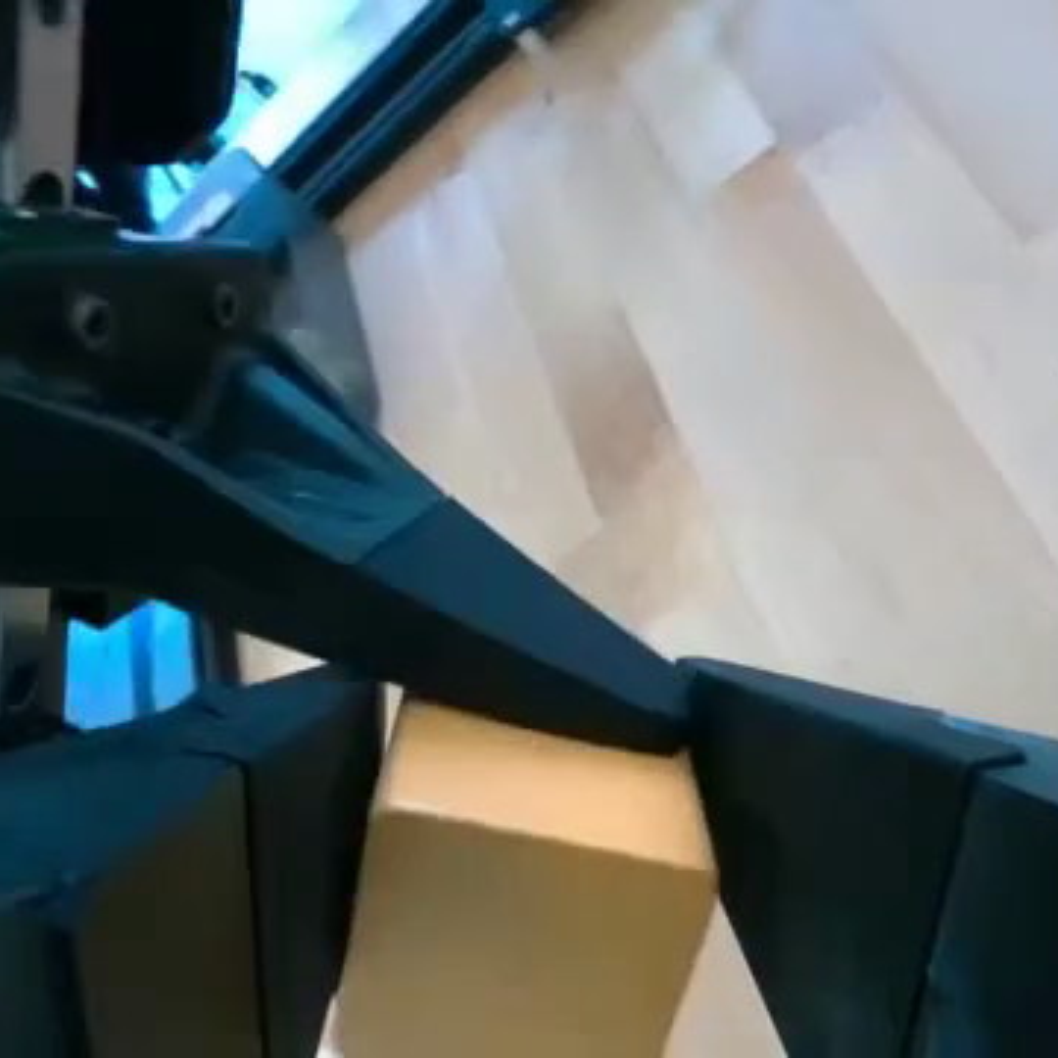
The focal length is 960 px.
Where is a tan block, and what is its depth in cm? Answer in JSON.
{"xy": [539, 853], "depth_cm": 8.7}
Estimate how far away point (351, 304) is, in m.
0.578
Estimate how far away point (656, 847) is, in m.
0.088
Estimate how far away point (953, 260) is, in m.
0.346
